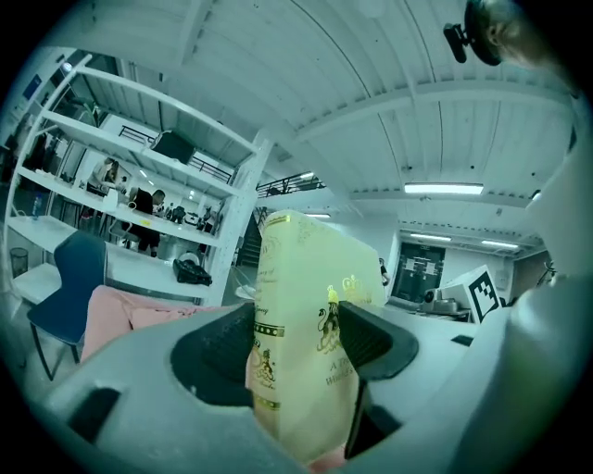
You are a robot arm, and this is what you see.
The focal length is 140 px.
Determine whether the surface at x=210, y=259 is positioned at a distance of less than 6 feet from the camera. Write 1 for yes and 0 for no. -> 1
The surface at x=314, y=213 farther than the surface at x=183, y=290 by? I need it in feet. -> 13.5 feet
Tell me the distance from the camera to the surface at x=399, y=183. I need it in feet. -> 7.3 feet
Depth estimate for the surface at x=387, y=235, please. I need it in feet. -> 11.1 feet
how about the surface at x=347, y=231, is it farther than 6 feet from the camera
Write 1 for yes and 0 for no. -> 1
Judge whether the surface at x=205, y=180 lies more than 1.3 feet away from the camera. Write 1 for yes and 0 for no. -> 1
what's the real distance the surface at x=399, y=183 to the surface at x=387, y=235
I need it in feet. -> 5.3 feet
